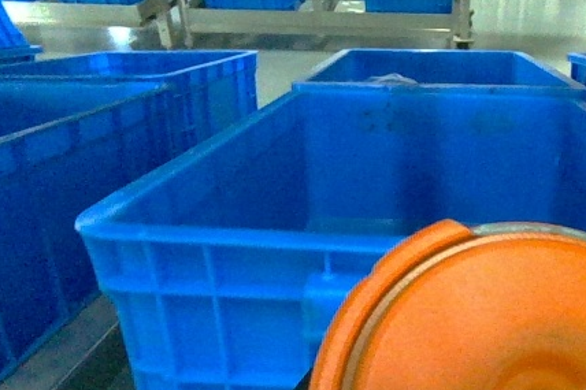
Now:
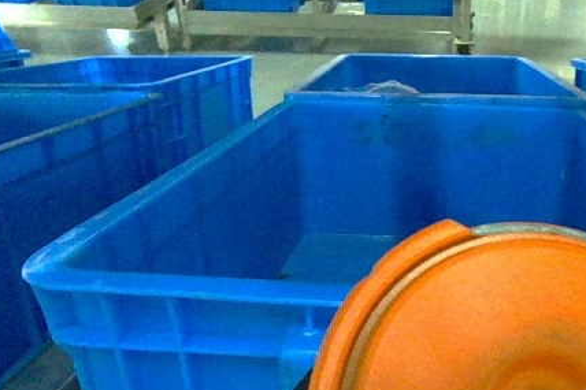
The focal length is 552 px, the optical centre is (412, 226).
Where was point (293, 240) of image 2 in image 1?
[301, 222]
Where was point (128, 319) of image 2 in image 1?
[166, 267]
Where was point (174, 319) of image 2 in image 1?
[209, 265]
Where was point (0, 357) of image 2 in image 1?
[33, 324]
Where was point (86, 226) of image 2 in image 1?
[125, 191]
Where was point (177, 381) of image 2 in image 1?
[209, 323]
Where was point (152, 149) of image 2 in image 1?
[166, 137]
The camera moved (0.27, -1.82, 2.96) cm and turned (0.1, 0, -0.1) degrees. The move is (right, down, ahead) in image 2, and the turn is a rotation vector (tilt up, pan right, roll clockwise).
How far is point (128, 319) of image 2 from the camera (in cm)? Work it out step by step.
In image 1: (166, 267)
Lens distortion: small
With the camera's turn undone = (166, 267) rotated by (-0.1, 0, 0.1) degrees = (166, 268)
Shift in y = 268 − 319 = -51 px
Pixels from centre = 268 − 226 = 42 px
Depth = (focal length × move down − pixels from centre × move ahead) ÷ shift = (552 × (-1.82) − 42 × 2.96) ÷ (-51) = (-1004.64 − 124.32) ÷ (-51) = -1128.96 ÷ (-51) = 22.1 cm
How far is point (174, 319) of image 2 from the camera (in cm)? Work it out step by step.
In image 1: (209, 265)
Lens distortion: small
With the camera's turn undone = (209, 265) rotated by (-0.1, 0, 0.1) degrees = (209, 266)
Shift in y = 266 − 319 = -53 px
Pixels from centre = 266 − 226 = 40 px
Depth = (focal length × move down − pixels from centre × move ahead) ÷ shift = (552 × (-1.82) − 40 × 2.96) ÷ (-53) = (-1004.64 − 118.4) ÷ (-53) = -1123.04 ÷ (-53) = 21.2 cm
